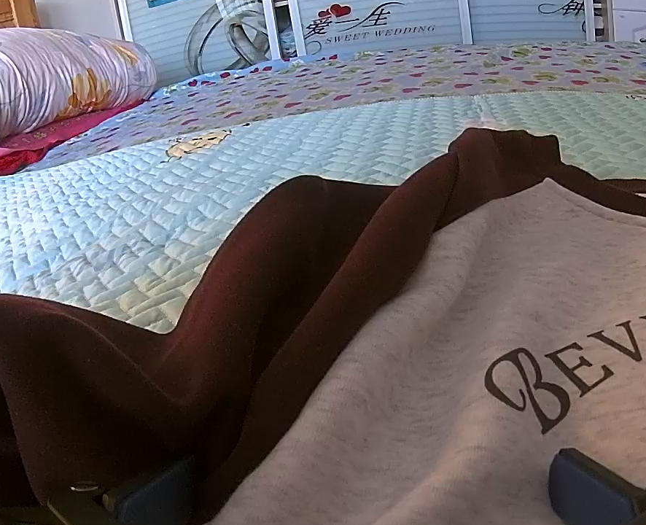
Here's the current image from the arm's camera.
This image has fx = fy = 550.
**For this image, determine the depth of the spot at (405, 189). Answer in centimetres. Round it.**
20 cm, roughly.

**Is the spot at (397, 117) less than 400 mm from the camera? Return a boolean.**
False

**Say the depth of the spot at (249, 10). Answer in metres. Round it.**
It's roughly 2.13 m from the lens.

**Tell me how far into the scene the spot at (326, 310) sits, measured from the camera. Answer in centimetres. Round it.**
15 cm or so.

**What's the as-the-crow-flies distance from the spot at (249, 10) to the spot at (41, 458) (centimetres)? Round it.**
I'd say 232 cm.

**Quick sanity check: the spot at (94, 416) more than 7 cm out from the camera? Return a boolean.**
True

